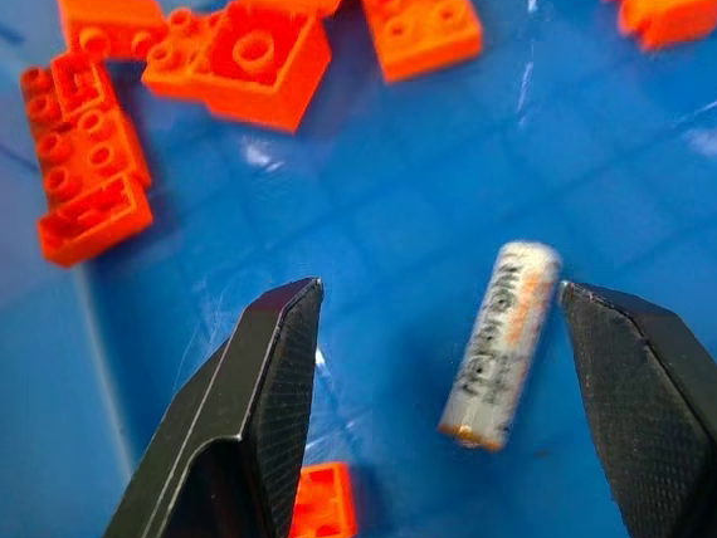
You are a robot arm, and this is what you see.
<question>Is the surface at <140, 248> less than 9 cm from the camera?</question>
<answer>nope</answer>
<question>Please compare the surface at <523, 213> and the surface at <654, 414> and say which is nearer to the camera. Answer in a sentence.</question>
<answer>That would be the surface at <654, 414>.</answer>
<question>What distance separates the surface at <35, 125> from the camera? Tell me briefly.</question>
<answer>About 16.5 cm from the camera.</answer>
<question>What's the 3D distance the surface at <654, 414> to the surface at <384, 194>? Answer in a sentence.</question>
<answer>They're about 9.6 cm apart.</answer>
<question>How far from the camera would you say the surface at <384, 194> is? Answer in a sentence.</question>
<answer>I'd estimate 14.8 cm.</answer>
<question>How far away from the viewer does the surface at <491, 283> sit? Tell me briefly.</question>
<answer>About 12.4 cm from the camera.</answer>
<question>Please give distance of the surface at <35, 125> from the surface at <649, 406>. Tell me briefly.</question>
<answer>approx 19.0 cm</answer>
